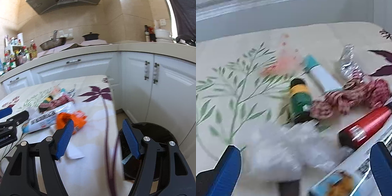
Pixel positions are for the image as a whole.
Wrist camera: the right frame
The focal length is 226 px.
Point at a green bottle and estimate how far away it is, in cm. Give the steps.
Pixel: (300, 100)
Endpoints: (289, 101), (312, 100)
Span in the image = sqrt((312 - 289)^2 + (101 - 100)^2) = 23 px
True span ≈ 2.2 cm
Depth = focal length * true span / span in the image = 226 * 2.2 / 23 = 21.6 cm
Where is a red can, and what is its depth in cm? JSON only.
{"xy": [368, 126], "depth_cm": 17.6}
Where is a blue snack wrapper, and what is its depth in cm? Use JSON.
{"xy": [353, 176], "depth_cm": 12.9}
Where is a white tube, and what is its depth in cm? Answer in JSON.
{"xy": [320, 75], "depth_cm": 27.8}
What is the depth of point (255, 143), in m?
0.16
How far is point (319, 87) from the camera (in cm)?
26.8
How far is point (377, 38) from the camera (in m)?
0.39
